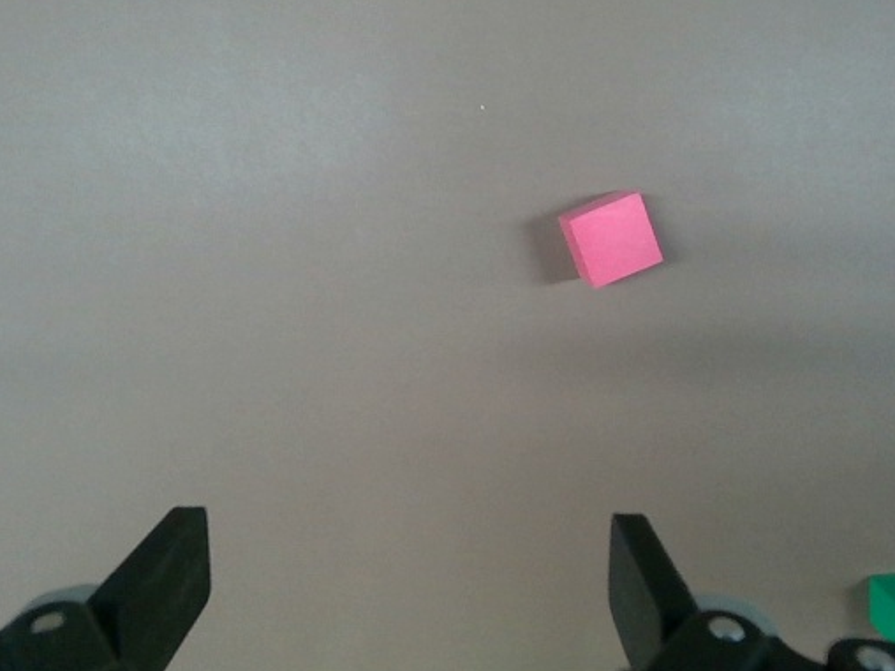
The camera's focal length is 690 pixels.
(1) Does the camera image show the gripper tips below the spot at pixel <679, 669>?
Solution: Nope.
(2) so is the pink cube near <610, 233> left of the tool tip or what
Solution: Nope
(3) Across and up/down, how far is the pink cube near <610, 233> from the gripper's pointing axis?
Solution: Move 13.3cm right and 7.6cm up.
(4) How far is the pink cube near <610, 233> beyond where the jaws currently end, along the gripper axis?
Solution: 38.1cm along the approach axis.
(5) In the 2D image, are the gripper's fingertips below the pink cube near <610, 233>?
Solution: Yep.
